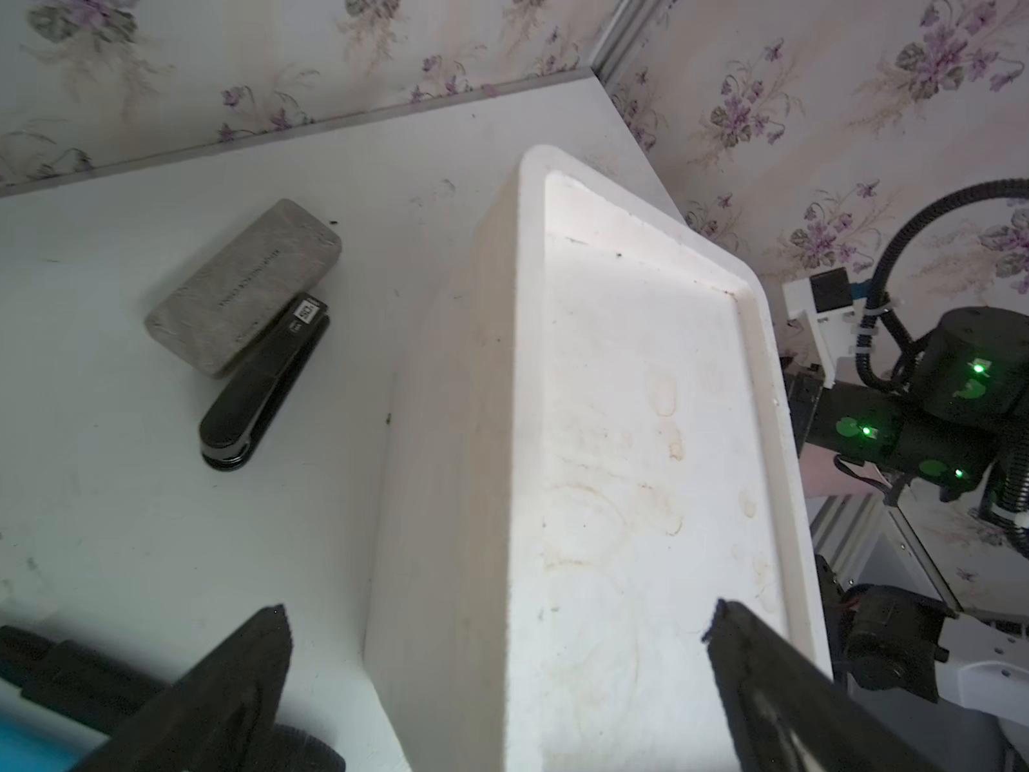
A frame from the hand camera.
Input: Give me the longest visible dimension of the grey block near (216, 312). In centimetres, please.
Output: 15.9 centimetres
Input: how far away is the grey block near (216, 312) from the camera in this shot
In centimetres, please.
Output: 35.1 centimetres
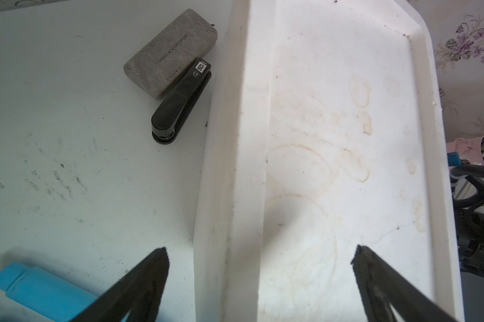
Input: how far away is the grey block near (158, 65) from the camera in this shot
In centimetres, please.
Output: 30.9 centimetres
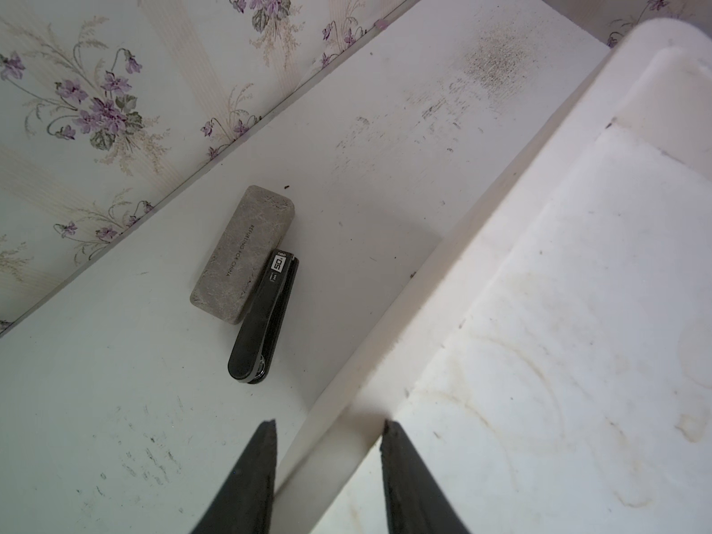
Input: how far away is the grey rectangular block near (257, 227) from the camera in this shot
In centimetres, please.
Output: 37.7 centimetres
